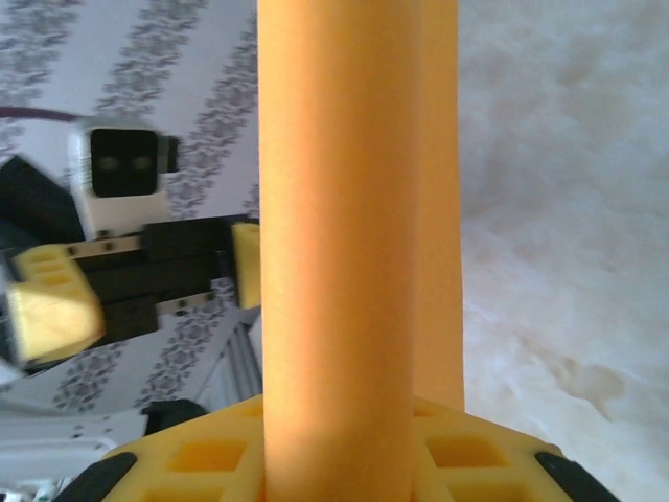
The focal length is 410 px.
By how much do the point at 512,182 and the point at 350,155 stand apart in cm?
37.0

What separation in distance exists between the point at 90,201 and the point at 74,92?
0.481 meters

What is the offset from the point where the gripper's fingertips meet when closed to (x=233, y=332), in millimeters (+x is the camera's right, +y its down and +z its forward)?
(-199, 114, 712)

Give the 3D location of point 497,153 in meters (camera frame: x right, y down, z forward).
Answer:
(0.162, -0.102, 0.408)

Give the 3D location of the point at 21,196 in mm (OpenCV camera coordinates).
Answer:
(-204, -39, 265)

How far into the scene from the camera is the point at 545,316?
296mm

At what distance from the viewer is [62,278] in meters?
0.182

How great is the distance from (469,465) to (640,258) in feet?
0.846

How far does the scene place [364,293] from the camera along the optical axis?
0.048 meters

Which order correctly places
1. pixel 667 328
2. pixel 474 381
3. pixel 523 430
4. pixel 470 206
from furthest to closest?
1. pixel 470 206
2. pixel 474 381
3. pixel 523 430
4. pixel 667 328

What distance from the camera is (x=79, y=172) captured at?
232 mm

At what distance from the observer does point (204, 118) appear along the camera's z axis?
66.9cm

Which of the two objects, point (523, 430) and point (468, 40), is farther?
point (468, 40)

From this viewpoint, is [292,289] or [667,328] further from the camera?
[667,328]

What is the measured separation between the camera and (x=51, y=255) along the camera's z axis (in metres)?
0.198

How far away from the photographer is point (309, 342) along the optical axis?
0.048m

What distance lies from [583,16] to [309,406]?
1.582 feet

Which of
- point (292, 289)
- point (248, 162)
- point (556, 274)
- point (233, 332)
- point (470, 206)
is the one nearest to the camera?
point (292, 289)

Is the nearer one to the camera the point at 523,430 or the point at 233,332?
the point at 523,430

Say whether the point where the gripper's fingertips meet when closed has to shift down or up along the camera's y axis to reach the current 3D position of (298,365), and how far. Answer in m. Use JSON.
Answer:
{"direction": "up", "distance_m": 0.022}

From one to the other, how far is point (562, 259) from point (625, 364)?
0.284 ft

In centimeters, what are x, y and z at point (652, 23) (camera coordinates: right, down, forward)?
(25.1, -18.3, 32.3)

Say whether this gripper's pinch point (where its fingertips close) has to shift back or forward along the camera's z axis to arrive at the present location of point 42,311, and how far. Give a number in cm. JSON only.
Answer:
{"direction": "forward", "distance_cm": 7.4}

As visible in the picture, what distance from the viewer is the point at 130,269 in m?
0.250

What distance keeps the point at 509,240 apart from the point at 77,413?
2.623 ft

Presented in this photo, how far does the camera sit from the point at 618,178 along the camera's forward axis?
0.293m

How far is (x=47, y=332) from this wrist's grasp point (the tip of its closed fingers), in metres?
0.141
